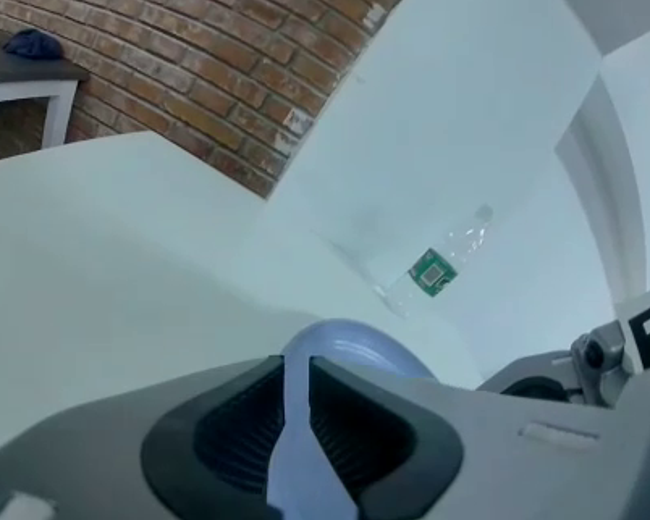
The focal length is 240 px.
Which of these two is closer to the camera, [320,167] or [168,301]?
[168,301]

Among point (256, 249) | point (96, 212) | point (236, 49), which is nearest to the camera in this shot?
point (96, 212)

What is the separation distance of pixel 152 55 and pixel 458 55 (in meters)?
0.672

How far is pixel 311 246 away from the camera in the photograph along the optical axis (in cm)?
40.9

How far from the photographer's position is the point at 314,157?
0.392 m

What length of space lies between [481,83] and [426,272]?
0.341m

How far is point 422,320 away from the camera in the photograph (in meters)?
0.480

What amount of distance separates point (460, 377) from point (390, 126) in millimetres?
448

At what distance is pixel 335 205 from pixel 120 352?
1.259 feet

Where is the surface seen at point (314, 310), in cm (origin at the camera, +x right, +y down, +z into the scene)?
(-1.2, 6.0, 28.6)

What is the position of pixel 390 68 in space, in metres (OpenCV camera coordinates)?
(0.112, -0.301, 0.321)

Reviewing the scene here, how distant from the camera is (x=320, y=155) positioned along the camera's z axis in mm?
390

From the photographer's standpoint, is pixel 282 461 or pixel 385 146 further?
pixel 385 146

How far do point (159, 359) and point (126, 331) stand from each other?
1.13 inches

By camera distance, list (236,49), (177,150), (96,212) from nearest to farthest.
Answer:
(96,212), (177,150), (236,49)

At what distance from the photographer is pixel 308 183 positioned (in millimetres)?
413

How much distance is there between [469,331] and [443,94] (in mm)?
576

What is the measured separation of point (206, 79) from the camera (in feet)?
1.471

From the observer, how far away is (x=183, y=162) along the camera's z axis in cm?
33.6

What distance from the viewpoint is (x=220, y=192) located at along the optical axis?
34.5 cm

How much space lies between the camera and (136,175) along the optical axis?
9.32 inches

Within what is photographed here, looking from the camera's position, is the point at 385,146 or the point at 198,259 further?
the point at 385,146

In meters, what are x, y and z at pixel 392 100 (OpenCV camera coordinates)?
(0.114, -0.255, 0.347)
